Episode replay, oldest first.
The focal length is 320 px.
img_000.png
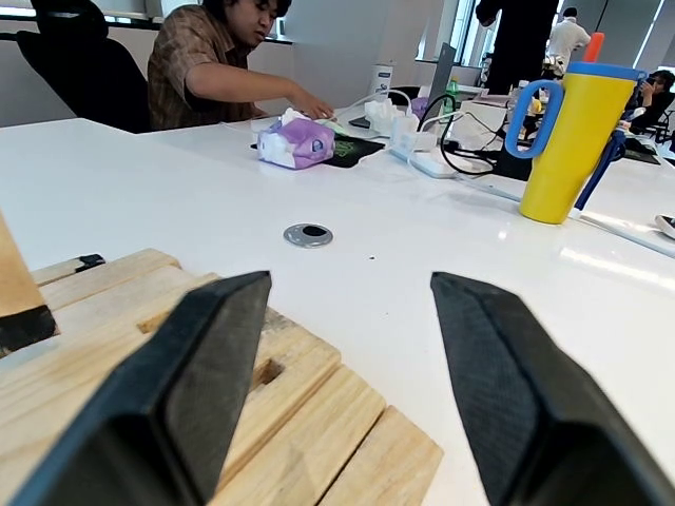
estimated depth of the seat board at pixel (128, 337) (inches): 7.8
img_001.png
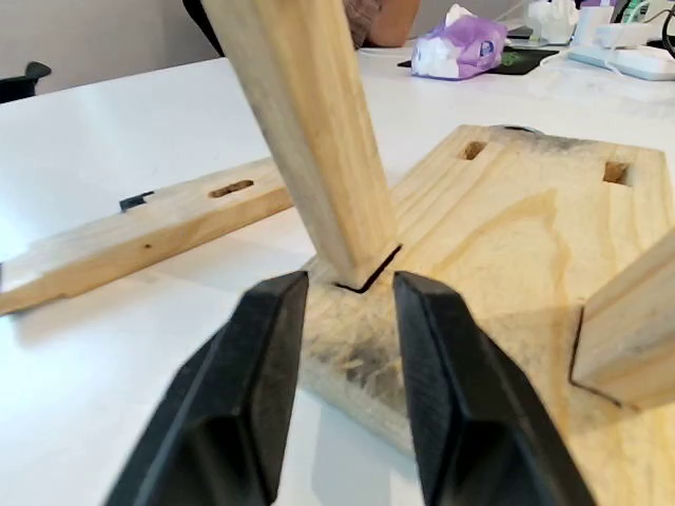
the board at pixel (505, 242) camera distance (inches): 5.4
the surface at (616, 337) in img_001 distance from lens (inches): 3.3
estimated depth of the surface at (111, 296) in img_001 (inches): 6.7
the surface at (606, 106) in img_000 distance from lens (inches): 15.4
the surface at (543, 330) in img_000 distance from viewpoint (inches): 2.6
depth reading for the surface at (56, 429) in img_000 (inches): 5.9
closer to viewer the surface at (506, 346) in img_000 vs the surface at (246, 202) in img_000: surface at (506, 346) in img_000
